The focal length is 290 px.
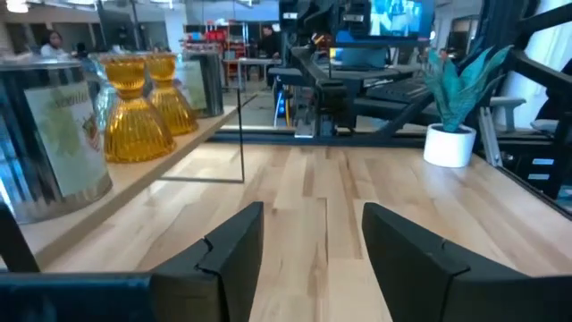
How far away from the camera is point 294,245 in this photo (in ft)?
1.155

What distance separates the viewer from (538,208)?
44.7 cm

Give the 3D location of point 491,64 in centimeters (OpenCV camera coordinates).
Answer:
(37.5, -18.4, 53.0)

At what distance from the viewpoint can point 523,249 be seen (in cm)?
35.9

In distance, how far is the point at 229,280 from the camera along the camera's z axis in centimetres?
6.3

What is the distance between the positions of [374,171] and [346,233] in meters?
0.223

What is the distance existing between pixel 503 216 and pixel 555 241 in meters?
0.064

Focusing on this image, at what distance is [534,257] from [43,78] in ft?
1.684

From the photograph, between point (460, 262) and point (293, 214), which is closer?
point (460, 262)

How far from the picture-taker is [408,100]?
2.429 ft

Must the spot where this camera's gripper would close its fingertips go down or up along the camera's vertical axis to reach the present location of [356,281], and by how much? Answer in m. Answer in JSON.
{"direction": "down", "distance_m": 0.101}

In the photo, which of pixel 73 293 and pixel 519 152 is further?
pixel 519 152

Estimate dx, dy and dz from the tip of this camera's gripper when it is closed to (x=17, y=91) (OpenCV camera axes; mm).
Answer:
(-183, -65, 74)

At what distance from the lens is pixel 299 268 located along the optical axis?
1.028 feet

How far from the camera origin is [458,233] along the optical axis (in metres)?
0.389

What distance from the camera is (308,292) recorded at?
0.920ft

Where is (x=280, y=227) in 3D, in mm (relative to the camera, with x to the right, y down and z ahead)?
(-11, 85, 391)

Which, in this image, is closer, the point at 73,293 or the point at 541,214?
the point at 73,293

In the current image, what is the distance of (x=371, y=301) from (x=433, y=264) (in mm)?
238

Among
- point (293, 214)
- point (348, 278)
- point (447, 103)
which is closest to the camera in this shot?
point (348, 278)

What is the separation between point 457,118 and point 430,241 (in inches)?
24.29

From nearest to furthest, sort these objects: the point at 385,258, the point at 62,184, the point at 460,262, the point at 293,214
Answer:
the point at 460,262
the point at 385,258
the point at 62,184
the point at 293,214

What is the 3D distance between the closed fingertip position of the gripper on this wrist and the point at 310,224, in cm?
29.3

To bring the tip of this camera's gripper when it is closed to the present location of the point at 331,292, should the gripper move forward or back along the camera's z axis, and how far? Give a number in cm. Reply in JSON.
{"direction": "forward", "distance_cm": 17.2}

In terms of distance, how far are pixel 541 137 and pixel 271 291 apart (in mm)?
755

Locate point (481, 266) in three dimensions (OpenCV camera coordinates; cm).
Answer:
(4.1, 2.2, 6.1)

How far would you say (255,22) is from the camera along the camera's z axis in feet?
11.261
